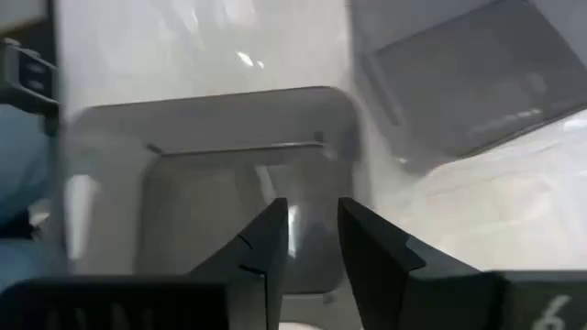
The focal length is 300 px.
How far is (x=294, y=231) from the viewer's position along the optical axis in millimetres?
246

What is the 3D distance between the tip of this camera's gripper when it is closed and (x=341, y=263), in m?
0.141

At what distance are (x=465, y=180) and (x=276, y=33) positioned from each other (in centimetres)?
21.3

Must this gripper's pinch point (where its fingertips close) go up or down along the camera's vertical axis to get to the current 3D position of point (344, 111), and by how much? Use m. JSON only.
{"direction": "up", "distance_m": 0.068}

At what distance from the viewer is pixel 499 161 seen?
243 millimetres

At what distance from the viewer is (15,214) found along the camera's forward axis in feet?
0.890

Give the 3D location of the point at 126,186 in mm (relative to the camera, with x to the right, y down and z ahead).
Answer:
(-153, 17, 269)

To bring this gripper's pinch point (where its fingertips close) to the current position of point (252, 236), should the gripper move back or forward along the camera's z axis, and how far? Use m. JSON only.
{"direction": "back", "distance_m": 0.033}

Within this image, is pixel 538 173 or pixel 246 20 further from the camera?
pixel 246 20

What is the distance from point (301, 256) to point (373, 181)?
83 mm

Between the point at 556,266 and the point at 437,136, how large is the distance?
0.128 m

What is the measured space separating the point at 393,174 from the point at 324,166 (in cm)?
5.6

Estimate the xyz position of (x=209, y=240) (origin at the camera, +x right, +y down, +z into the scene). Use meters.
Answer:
(-0.073, 0.060, 0.250)

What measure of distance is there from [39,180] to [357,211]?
12.41 inches

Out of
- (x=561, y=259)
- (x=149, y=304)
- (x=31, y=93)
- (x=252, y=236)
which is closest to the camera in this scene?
(x=149, y=304)

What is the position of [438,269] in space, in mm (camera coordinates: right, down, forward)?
(29, 21, 63)

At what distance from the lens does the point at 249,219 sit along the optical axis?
0.251 m

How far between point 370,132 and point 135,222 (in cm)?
21.5

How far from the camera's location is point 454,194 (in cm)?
24.1

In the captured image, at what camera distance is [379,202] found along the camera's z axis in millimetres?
245

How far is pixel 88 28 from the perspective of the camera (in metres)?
0.316

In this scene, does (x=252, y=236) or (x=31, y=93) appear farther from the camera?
(x=31, y=93)

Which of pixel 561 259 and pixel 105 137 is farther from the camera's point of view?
pixel 105 137

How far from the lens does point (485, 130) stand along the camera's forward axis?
0.820 feet

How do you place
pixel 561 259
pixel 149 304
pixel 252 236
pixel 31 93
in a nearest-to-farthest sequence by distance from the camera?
pixel 149 304, pixel 252 236, pixel 561 259, pixel 31 93

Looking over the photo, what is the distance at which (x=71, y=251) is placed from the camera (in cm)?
25.9

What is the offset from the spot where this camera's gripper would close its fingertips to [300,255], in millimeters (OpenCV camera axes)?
(-9, 51, 132)
